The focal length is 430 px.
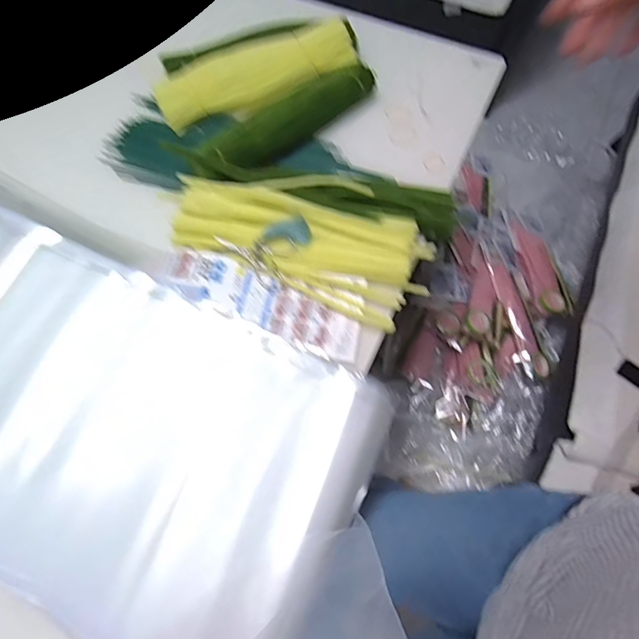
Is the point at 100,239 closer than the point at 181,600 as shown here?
No

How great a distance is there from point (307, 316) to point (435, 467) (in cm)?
62.5

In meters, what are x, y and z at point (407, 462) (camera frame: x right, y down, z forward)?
(0.199, 0.324, 0.970)

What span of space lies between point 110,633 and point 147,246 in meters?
0.42

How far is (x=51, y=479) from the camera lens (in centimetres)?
42.8

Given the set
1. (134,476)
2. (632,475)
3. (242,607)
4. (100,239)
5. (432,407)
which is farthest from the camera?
(432,407)

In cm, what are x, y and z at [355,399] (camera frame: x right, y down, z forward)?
(3.9, 8.6, 46.5)

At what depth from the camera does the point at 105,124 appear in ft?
2.17

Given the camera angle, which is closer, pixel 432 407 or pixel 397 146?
pixel 397 146

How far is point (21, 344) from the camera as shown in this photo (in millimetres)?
502

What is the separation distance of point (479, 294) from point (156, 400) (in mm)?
840

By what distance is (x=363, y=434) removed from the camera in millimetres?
463

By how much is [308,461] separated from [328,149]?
1.439 ft

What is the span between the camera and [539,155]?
133.3 centimetres

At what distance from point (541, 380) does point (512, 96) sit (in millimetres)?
890

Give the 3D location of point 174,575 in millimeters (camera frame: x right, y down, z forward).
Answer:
(-139, 246, 413)

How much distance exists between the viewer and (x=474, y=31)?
3.851ft

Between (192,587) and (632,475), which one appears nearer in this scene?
(192,587)

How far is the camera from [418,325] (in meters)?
1.06

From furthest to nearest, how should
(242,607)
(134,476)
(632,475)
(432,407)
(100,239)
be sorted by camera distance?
(432,407) > (632,475) > (100,239) > (134,476) > (242,607)

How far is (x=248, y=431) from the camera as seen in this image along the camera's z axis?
0.46 meters

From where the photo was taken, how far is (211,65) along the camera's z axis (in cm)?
63.8

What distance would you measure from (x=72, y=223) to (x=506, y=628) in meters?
0.68
